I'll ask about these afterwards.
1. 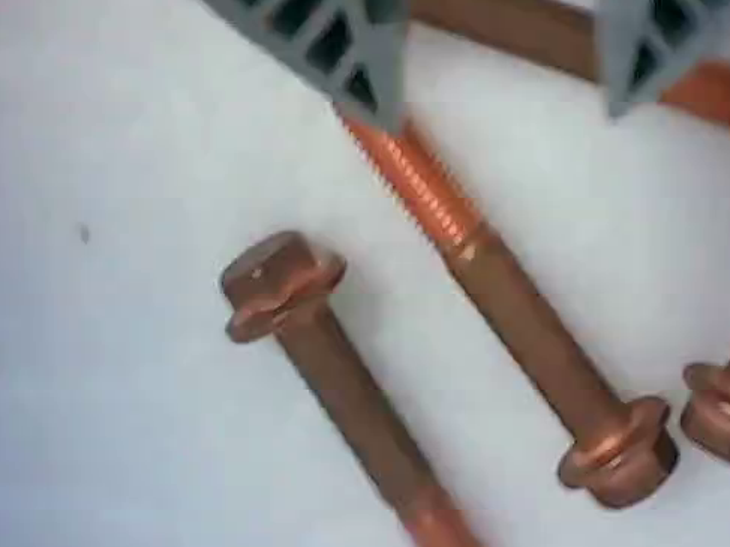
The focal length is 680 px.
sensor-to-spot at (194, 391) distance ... 20.5 cm
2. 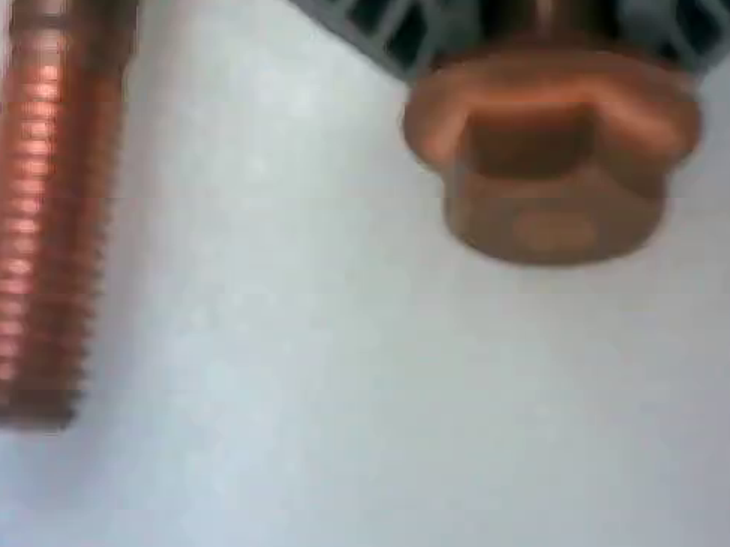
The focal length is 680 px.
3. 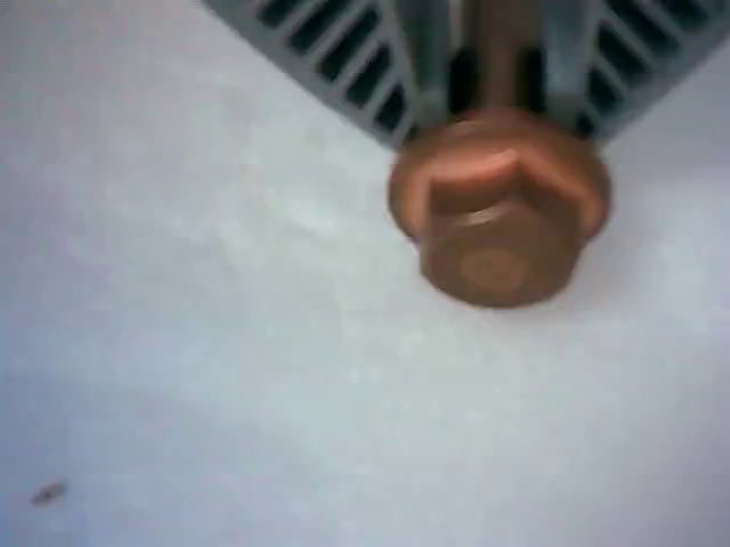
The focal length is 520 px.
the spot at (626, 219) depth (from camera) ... 12.7 cm
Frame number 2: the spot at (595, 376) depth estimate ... 12.8 cm
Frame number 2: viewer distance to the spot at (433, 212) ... 11.3 cm
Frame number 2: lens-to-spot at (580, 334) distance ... 12.4 cm
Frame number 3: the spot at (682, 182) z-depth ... 12.2 cm
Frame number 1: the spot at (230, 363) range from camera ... 20.6 cm
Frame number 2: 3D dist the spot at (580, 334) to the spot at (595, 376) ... 1.0 cm
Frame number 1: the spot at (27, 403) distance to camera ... 20.1 cm
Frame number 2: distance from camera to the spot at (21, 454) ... 12.7 cm
